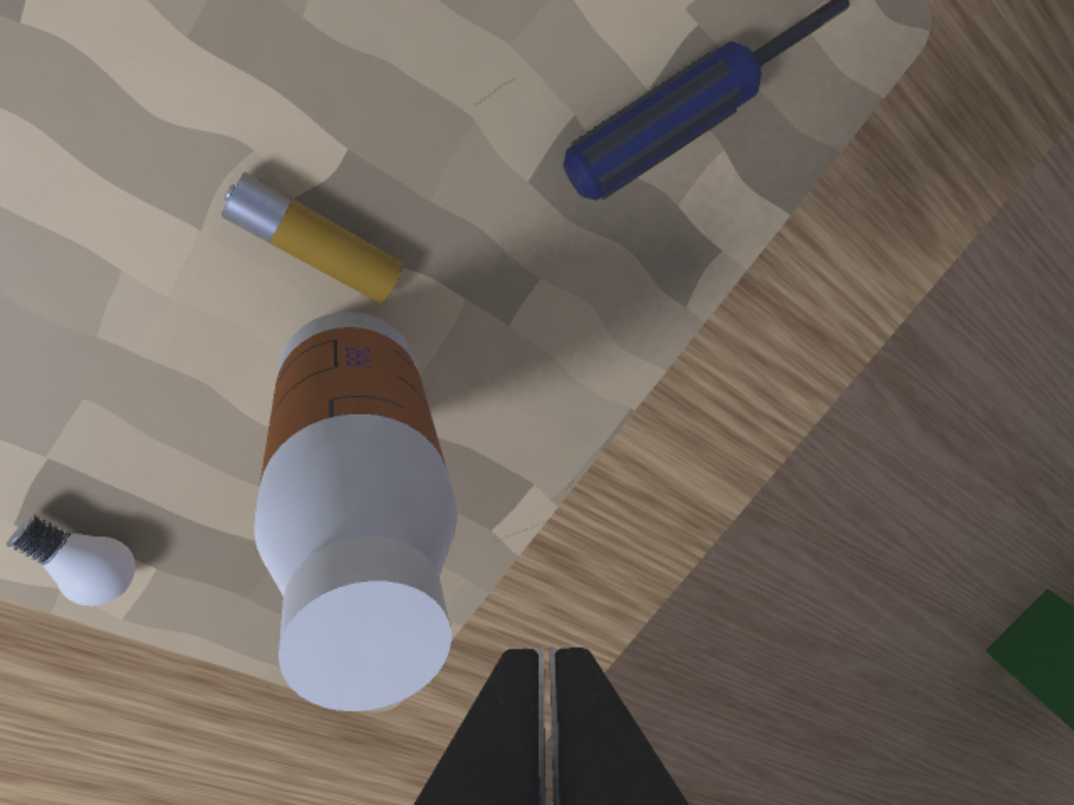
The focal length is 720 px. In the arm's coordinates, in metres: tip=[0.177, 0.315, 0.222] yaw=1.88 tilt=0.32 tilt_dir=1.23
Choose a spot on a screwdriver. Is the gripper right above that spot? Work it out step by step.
Screwdriver: pixel (678, 111)
Spot straight below the gripper: (440, 366)
Gap right in the picture ≈ 0.074 m
Gap up in the picture ≈ 0.079 m
Picture right, in the arm's axes = (cos(yaw), sin(yaw)) = (cos(1.88), sin(1.88)) = (-0.304, 0.953)
Picture up, in the arm's axes = (-sin(yaw), cos(yaw)) = (-0.953, -0.304)
Move = gap right · picture right + gap up · picture up = 0.074 · (-0.304, 0.953) + 0.079 · (-0.953, -0.304) = (-0.098, 0.047) m
New position = tip + move = (0.177, 0.315) + (-0.098, 0.047) = (0.079, 0.362) m
Distance to move = √((-0.098)² + 0.047²) = 0.109 m
Lined up (within 0.02 m)? 0.109 ≥ 0.02, so no
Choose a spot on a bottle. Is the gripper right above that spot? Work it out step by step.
Bottle: pixel (354, 515)
Spot straight below the gripper: (440, 366)
Gap right in the picture ≈ -0.030 m
Gap up in the picture ≈ 0.016 m (measured parallel to the ground, though from here the point appears below the landing spot)
Picture right, in the arm's axes = (cos(yaw), sin(yaw)) = (cos(1.88), sin(1.88)) = (-0.304, 0.953)
Picture up, in the arm's axes = (-sin(yaw), cos(yaw)) = (-0.953, -0.304)
Move = gap right · picture right + gap up · picture up = -0.030 · (-0.304, 0.953) + 0.016 · (-0.953, -0.304) = (-0.006, -0.033) m
New position = tip + move = (0.177, 0.315) + (-0.006, -0.033) = (0.171, 0.282) m
Distance to move = √((-0.006)² + (-0.033)²) = 0.034 m
Lined up (within 0.02 m)? 0.034 ≥ 0.02, so no
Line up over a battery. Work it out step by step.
Battery: pixel (311, 237)
Spot straight below the gripper: (440, 366)
Gap right in the picture ≈ -0.034 m
Gap up in the picture ≈ 0.050 m
Picture right, in the arm's axes = (cos(yaw), sin(yaw)) = (cos(1.88), sin(1.88)) = (-0.304, 0.953)
Picture up, in the arm's axes = (-sin(yaw), cos(yaw)) = (-0.953, -0.304)
Move = gap right · picture right + gap up · picture up = -0.034 · (-0.304, 0.953) + 0.050 · (-0.953, -0.304) = (-0.037, -0.048) m
New position = tip + move = (0.177, 0.315) + (-0.037, -0.048) = (0.140, 0.267) m
Distance to move = √((-0.037)² + (-0.048)²) = 0.061 m
Lined up before the move (within 0.02 m)? 0.061 ≥ 0.02, so no
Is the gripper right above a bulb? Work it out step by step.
Bulb: pixel (78, 560)
Spot straight below the gripper: (440, 366)
Gap right in the picture ≈ -0.117 m
Gap up in the picture ≈ -0.042 m
Picture right, in the arm's axes = (cos(yaw), sin(yaw)) = (cos(1.88), sin(1.88)) = (-0.304, 0.953)
Picture up, in the arm's axes = (-sin(yaw), cos(yaw)) = (-0.953, -0.304)
Move = gap right · picture right + gap up · picture up = -0.117 · (-0.304, 0.953) + (-0.042) · (-0.953, -0.304) = (0.076, -0.099) m
New position = tip + move = (0.177, 0.315) + (0.076, -0.099) = (0.253, 0.216) m
Distance to move = √(0.076² + (-0.099)²) = 0.125 m
Lined up (within 0.02 m)? 0.125 ≥ 0.02, so no
